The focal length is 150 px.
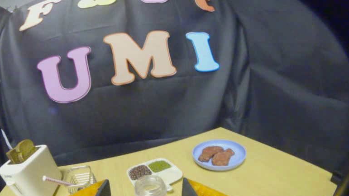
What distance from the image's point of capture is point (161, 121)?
72.3 cm

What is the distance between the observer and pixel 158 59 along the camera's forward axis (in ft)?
2.349

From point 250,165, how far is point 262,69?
0.815 m

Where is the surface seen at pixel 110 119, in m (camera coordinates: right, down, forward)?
(-0.288, 0.103, 0.616)

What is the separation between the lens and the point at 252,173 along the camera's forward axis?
0.356m

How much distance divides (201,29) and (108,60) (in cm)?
60.8

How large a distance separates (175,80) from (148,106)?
0.666 ft

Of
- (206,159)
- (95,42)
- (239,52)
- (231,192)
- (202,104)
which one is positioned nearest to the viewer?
(231,192)

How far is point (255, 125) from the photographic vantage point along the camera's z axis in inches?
38.83

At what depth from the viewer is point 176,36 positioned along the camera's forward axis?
767 mm

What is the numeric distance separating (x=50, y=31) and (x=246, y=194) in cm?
107.7

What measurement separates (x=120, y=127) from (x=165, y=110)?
0.237 meters

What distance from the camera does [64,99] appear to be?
526 millimetres

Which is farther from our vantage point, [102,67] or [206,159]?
[102,67]

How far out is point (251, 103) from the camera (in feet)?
3.336

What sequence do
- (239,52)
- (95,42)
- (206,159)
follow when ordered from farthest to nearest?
1. (239,52)
2. (95,42)
3. (206,159)

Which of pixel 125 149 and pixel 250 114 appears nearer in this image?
pixel 125 149

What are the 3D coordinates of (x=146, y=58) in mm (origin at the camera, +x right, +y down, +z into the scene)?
(-126, -226, 688)

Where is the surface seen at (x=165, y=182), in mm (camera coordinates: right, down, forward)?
(-14, 243, 318)

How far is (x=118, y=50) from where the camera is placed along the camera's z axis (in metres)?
0.631

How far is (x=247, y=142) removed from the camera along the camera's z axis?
0.591 m

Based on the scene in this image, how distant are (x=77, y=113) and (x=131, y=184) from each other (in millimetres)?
442

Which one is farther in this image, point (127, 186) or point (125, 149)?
point (125, 149)
